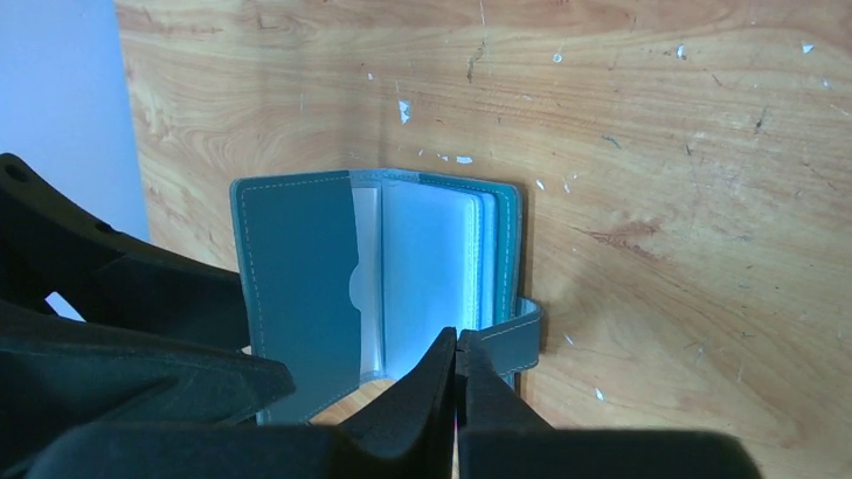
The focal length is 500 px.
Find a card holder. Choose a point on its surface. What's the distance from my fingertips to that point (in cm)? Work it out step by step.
Where the fingertips would meet: pixel (461, 342), depth ~ 14.9 cm
Card holder: pixel (378, 249), depth ~ 21.8 cm
Ahead = object depth - fingertip depth = 21.8 - 14.9 = 6.9 cm
Right of the fingertips ~ -3.9 cm
Down from the fingertips ~ -3.1 cm
Total distance = sqrt(ahead**2 + right**2 + down**2) = sqrt(6.9**2 + (-3.9)**2 + (-3.1)**2) = 8.5 cm
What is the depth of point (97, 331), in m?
0.151
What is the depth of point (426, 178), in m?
0.208
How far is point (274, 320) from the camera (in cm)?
18.8
